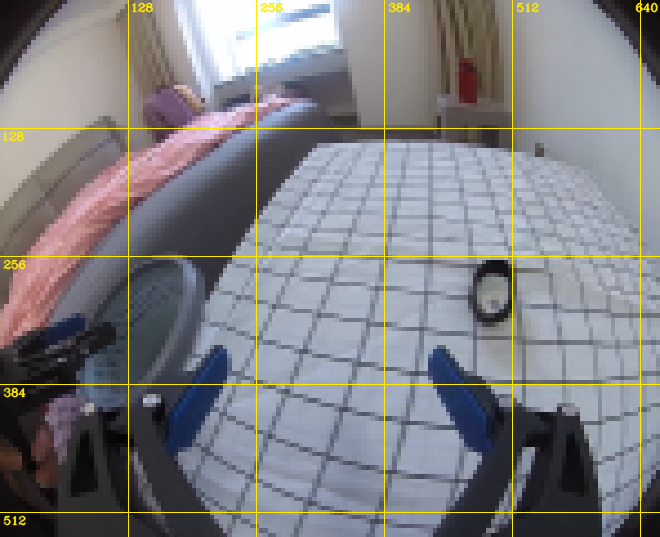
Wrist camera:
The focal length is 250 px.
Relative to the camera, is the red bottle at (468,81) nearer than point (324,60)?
yep
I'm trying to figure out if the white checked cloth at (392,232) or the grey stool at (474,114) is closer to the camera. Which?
the white checked cloth
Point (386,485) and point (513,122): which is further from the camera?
point (513,122)
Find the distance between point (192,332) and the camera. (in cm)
22.9 centimeters
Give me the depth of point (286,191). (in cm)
37.9 centimeters
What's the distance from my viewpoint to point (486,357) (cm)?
16.8 centimeters
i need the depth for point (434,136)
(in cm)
158.1 centimeters
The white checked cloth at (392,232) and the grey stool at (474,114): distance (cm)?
76.0 centimeters
